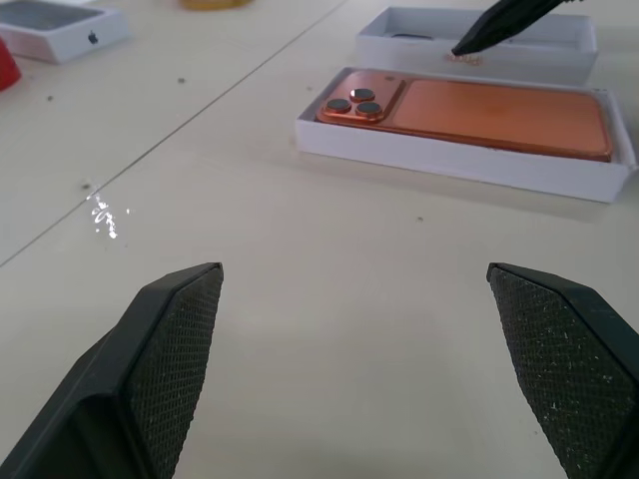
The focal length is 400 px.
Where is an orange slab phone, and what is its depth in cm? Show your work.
Position in the image: (417, 102)
Edge pixels: (327, 97), (606, 128)
Size in pixels = √((606 - 327)² + (128 - 97)²) = 281 px
Physical size ≈ 15.7 cm
Distance = focal length · physical size / size in pixels = 400 · 15.7 / 281 = 22.3 cm
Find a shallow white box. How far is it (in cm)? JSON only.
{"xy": [54, 45], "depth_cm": 38.5}
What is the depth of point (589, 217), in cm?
19.0
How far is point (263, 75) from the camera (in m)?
0.340
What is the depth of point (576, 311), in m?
0.070
